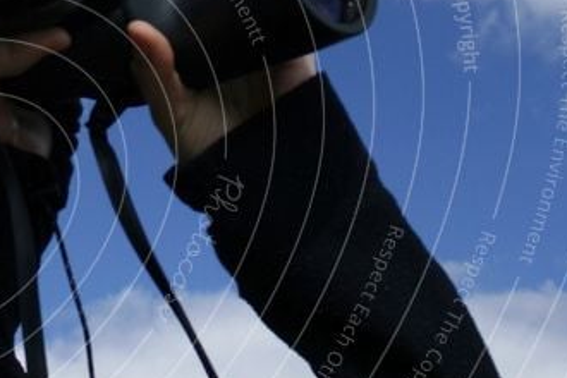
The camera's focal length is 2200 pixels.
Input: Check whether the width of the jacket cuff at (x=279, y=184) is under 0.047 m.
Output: No
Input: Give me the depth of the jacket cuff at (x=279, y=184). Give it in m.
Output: About 1.051 m
